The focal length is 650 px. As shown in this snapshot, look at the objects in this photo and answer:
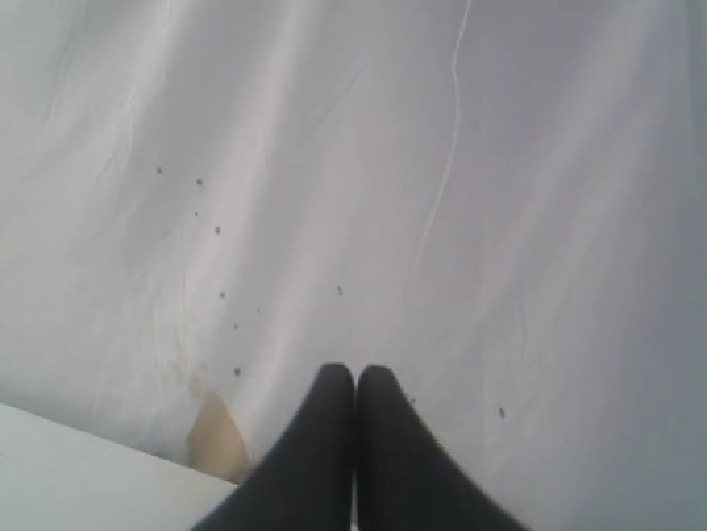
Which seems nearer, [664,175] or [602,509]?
[664,175]

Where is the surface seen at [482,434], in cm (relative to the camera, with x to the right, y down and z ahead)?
(13.7, 18.0, 69.8)

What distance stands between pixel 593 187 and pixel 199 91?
441mm

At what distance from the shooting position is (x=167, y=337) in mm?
860

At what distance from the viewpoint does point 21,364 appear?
980 mm

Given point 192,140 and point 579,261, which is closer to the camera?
point 579,261

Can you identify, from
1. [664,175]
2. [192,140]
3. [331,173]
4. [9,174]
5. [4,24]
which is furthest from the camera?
[9,174]

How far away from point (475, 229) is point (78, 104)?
52.5 centimetres

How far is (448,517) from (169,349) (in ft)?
2.755

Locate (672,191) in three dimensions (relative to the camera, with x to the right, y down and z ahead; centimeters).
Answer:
(27.2, -6.3, 56.1)

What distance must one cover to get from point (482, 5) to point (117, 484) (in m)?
0.694

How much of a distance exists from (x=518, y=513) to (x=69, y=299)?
2.120 feet

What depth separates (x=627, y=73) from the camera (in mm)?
562

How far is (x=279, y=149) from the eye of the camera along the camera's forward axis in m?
0.715

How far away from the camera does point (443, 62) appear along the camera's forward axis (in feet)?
2.022

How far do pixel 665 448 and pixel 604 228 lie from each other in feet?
0.685

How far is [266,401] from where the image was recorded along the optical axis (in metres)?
0.823

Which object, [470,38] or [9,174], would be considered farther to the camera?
[9,174]

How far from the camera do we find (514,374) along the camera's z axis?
0.667m

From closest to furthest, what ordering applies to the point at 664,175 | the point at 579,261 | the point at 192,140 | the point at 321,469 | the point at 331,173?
the point at 321,469, the point at 664,175, the point at 579,261, the point at 331,173, the point at 192,140

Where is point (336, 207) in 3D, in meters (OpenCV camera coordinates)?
(-0.019, -0.063, 0.705)

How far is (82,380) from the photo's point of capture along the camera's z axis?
94.3 cm

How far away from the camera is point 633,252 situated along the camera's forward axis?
587 mm
